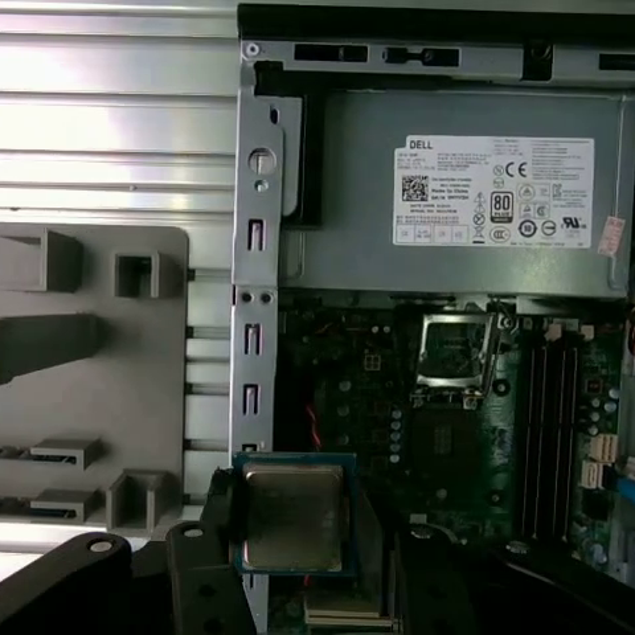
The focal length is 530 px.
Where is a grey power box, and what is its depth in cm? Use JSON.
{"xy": [467, 191], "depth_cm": 20.3}
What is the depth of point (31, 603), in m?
0.082
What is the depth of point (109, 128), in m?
0.360
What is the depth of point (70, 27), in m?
0.356
